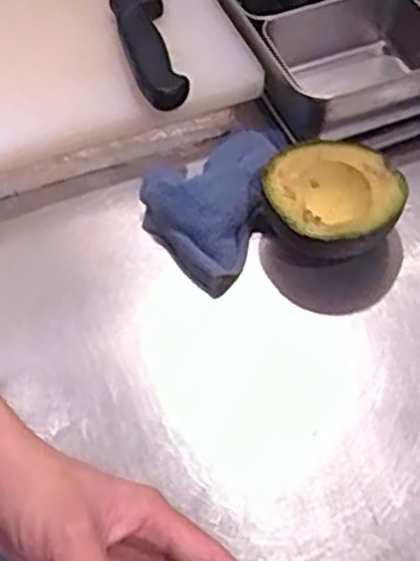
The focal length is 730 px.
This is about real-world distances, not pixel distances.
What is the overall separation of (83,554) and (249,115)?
36.2cm

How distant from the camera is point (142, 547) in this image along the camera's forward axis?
372 mm

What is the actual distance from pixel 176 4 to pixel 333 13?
5.30 inches

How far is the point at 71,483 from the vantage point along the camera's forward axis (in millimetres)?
353

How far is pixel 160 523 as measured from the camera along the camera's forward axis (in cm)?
36.7

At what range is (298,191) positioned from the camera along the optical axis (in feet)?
1.582

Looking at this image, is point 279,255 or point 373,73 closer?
point 279,255

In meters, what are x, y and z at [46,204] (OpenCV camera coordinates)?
(-0.121, -0.057, 0.549)

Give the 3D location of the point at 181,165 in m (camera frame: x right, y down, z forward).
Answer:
(-0.022, -0.090, 0.567)

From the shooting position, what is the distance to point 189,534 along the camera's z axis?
14.50 inches

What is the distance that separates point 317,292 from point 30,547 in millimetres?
240

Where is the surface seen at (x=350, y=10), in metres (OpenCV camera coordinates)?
(0.119, -0.230, 0.590)

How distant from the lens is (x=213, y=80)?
52.6cm

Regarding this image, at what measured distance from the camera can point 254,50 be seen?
561mm

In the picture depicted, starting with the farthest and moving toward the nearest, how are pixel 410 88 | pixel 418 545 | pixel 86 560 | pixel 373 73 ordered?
pixel 373 73 → pixel 410 88 → pixel 418 545 → pixel 86 560

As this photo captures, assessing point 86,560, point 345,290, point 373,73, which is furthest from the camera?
point 373,73

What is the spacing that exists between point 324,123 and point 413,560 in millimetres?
300

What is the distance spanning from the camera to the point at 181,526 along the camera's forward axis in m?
0.369

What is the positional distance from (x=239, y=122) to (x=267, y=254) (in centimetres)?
12.3

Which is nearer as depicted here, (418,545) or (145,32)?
(418,545)

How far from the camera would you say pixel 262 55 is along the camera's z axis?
551mm

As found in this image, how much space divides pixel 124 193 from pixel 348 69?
22.9 centimetres

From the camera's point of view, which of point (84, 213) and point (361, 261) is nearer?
point (361, 261)
